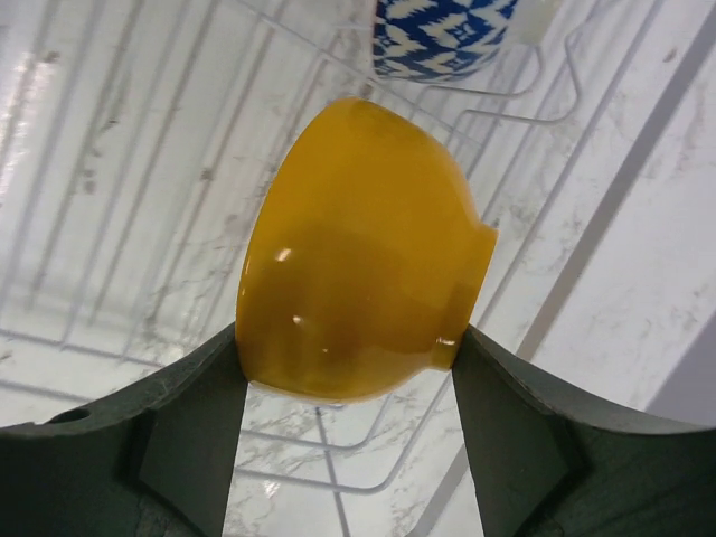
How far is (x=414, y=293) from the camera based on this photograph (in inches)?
4.68

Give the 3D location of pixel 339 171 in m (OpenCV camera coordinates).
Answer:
(-0.004, -0.026, 0.116)

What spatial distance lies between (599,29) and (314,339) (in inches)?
11.59

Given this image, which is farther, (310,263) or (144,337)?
(144,337)

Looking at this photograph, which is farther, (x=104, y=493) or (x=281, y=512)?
(x=281, y=512)

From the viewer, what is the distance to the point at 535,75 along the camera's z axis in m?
0.28

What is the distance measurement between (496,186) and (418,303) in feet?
0.67

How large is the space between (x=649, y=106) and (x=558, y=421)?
33.7 centimetres

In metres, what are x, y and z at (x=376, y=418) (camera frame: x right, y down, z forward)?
(0.015, 0.113, 0.330)

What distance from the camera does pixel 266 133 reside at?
24.0 cm

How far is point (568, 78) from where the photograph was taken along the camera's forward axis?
287 millimetres

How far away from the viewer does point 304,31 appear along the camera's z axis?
9.03 inches

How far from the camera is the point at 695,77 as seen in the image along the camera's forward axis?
0.32 metres

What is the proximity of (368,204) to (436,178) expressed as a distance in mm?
25

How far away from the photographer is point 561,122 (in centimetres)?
29.4

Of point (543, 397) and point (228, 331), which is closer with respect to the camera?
point (543, 397)

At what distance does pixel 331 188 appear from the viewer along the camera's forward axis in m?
0.12

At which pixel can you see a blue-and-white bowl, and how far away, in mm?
[442, 34], 152 mm

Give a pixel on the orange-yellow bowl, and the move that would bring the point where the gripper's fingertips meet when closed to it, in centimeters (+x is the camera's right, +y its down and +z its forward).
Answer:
(358, 256), offset (0.3, -2.4, -3.5)
